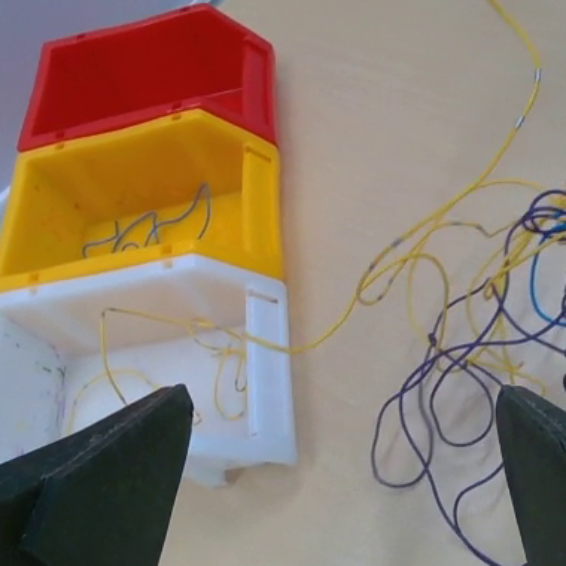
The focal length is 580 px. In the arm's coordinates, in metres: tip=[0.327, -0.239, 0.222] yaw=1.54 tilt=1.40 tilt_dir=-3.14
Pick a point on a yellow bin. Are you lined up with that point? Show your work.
Yellow bin: pixel (176, 183)
Spot straight below the gripper: (426, 538)
Gap right in the picture ~ -0.173 m
Gap up in the picture ~ 0.258 m
Picture right, in the arm's axes = (cos(yaw), sin(yaw)) = (cos(1.54), sin(1.54)) = (0.031, 1.000)
Picture up, in the arm's axes = (-sin(yaw), cos(yaw)) = (-1.000, 0.031)
Move = gap right * picture right + gap up * picture up = -0.173 * (0.031, 1.000) + 0.258 * (-1.000, 0.031) = (-0.263, -0.165) m
Goal = tip + move = (0.327, -0.239) + (-0.263, -0.165) = (0.064, -0.404) m
Distance to move = sqrt((-0.263)**2 + (-0.165)**2) = 0.310 m
Lined up (within 0.02 m)? 0.310 >= 0.02, so no
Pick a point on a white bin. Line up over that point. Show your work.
White bin: pixel (35, 358)
Spot straight below the gripper: (426, 538)
Gap right in the picture ~ -0.248 m
Gap up in the picture ~ 0.113 m
Picture right, in the arm's axes = (cos(yaw), sin(yaw)) = (cos(1.54), sin(1.54)) = (0.031, 1.000)
Picture up, in the arm's axes = (-sin(yaw), cos(yaw)) = (-1.000, 0.031)
Move = gap right * picture right + gap up * picture up = -0.248 * (0.031, 1.000) + 0.113 * (-1.000, 0.031) = (-0.121, -0.244) m
Goal = tip + move = (0.327, -0.239) + (-0.121, -0.244) = (0.206, -0.483) m
Distance to move = sqrt((-0.121)**2 + (-0.244)**2) = 0.272 m
Lined up before moving (within 0.02 m)? 0.272 >= 0.02, so no
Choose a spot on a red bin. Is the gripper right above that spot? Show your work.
Red bin: pixel (189, 57)
Spot straight below the gripper: (426, 538)
Gap right in the picture ~ -0.172 m
Gap up in the picture ~ 0.379 m
Picture right, in the arm's axes = (cos(yaw), sin(yaw)) = (cos(1.54), sin(1.54)) = (0.031, 1.000)
Picture up, in the arm's axes = (-sin(yaw), cos(yaw)) = (-1.000, 0.031)
Move = gap right * picture right + gap up * picture up = -0.172 * (0.031, 1.000) + 0.379 * (-1.000, 0.031) = (-0.384, -0.160) m
Goal = tip + move = (0.327, -0.239) + (-0.384, -0.160) = (-0.057, -0.399) m
Distance to move = sqrt((-0.384)**2 + (-0.160)**2) = 0.416 m
Lined up (within 0.02 m)? 0.416 >= 0.02, so no
